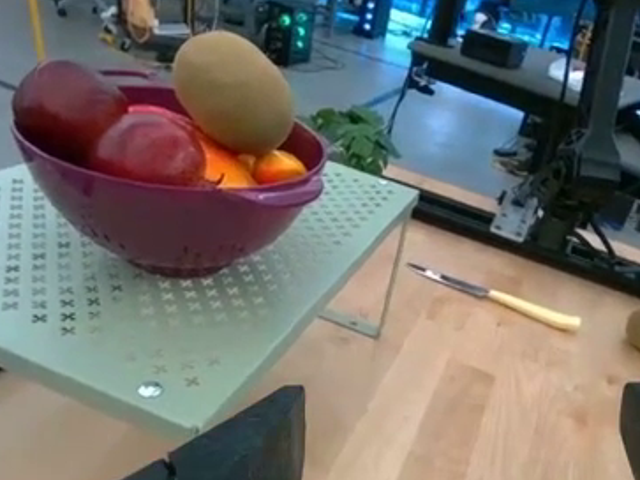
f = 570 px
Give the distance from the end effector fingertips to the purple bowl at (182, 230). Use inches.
7.4 inches in a straight line.

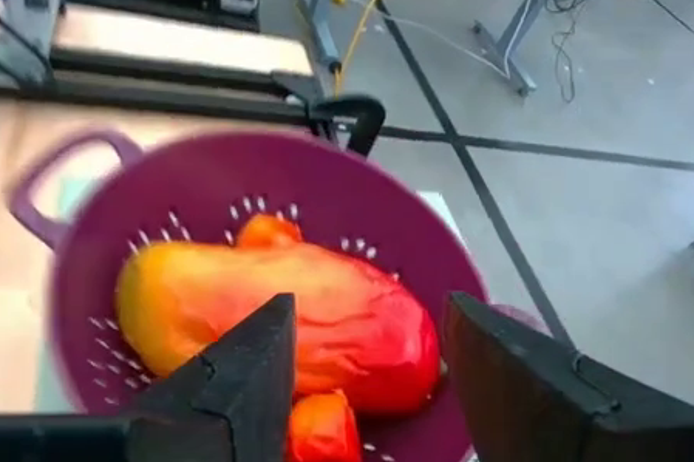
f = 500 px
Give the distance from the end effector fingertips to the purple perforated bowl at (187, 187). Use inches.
4.7 inches in a straight line.

